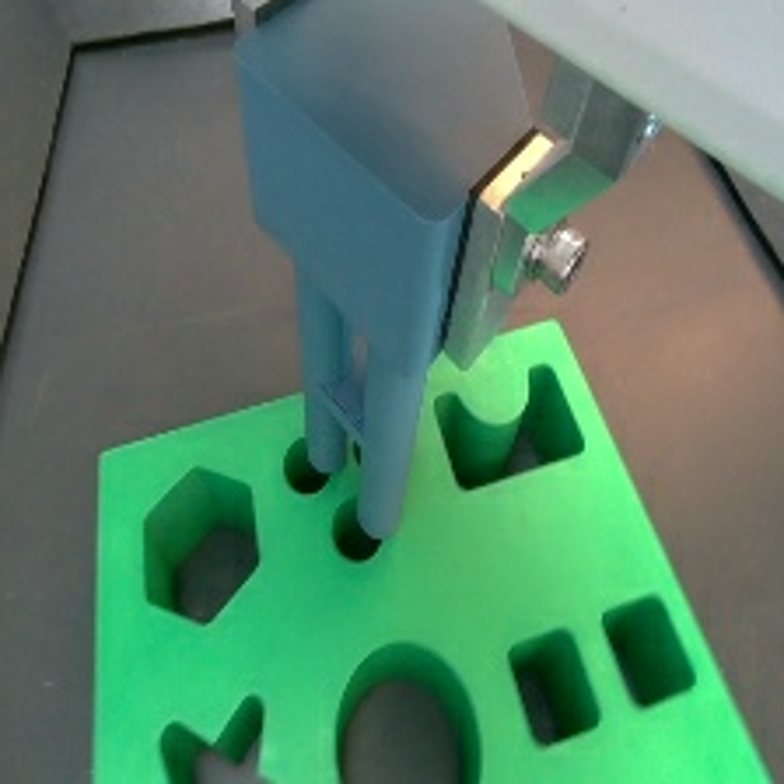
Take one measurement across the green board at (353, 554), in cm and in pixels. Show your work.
True size ≈ 23.5 cm
Edge pixels: (99, 554), (663, 554)
Size in pixels = 663 − 99 = 564 px
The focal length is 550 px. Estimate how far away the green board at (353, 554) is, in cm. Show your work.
Distance from the camera = focal length × true size ÷ size in pixels = 550 × 23.5 ÷ 564 = 22.9 cm
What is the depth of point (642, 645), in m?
0.23
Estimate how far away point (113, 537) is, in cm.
23.6
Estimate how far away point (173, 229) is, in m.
0.39
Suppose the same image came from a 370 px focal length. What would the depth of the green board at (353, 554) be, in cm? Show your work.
Distance from the camera = focal length × true size ÷ size in pixels = 370 × 23.5 ÷ 564 = 15.4 cm
